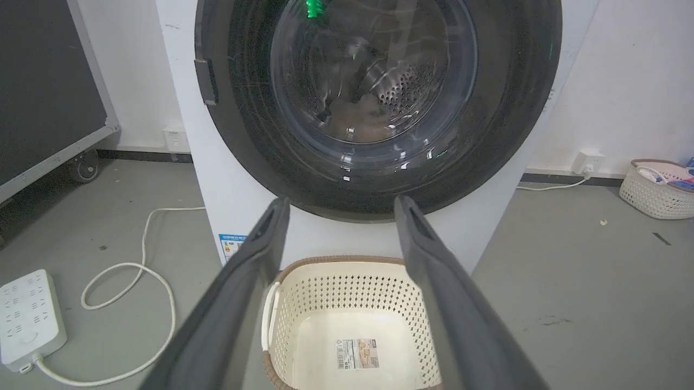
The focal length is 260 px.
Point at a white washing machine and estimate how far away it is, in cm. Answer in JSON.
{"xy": [360, 101], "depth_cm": 46.1}
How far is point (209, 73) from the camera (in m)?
0.365
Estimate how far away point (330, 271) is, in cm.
54.4
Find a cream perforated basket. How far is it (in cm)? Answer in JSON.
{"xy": [343, 310], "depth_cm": 59.3}
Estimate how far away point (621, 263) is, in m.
0.772
